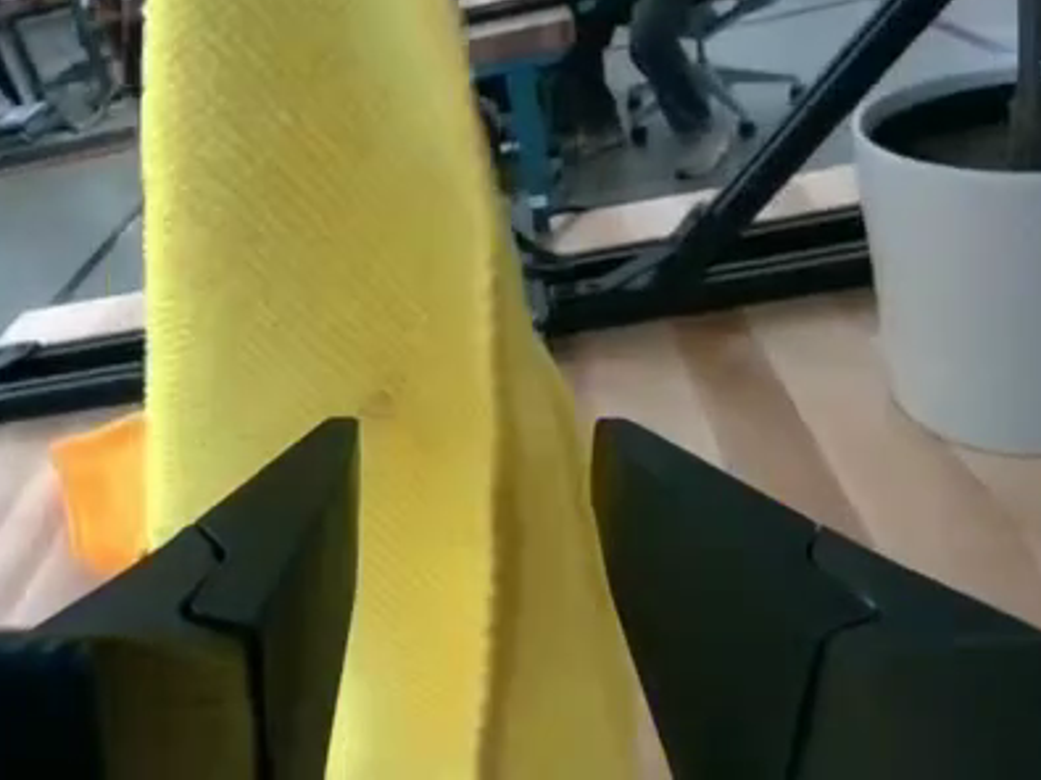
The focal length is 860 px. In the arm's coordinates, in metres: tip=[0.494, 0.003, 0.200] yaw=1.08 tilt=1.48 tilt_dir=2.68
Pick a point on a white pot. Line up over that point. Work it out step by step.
White pot: pixel (1034, 264)
Going straight down, the gripper lands: below the picture
Offset right in the picture ≈ 0.204 m
Offset up in the picture ≈ 0.206 m
Picture right, in the arm's axes = (cos(yaw), sin(yaw)) = (cos(1.08), sin(1.08)) = (0.471, 0.882)
Picture up, in the arm's axes = (-sin(yaw), cos(yaw)) = (-0.882, 0.471)
Move = offset right × picture right + offset up × picture up = 0.204 × (0.471, 0.882) + 0.206 × (-0.882, 0.471) = (-0.086, 0.277) m
Goal = tip + move = (0.494, 0.003) + (-0.086, 0.277) = (0.408, 0.280) m
Distance to move = √((-0.086)² + 0.277²) = 0.290 m
Lined up before moving (within 0.02 m)? 0.290 ≥ 0.02, so no
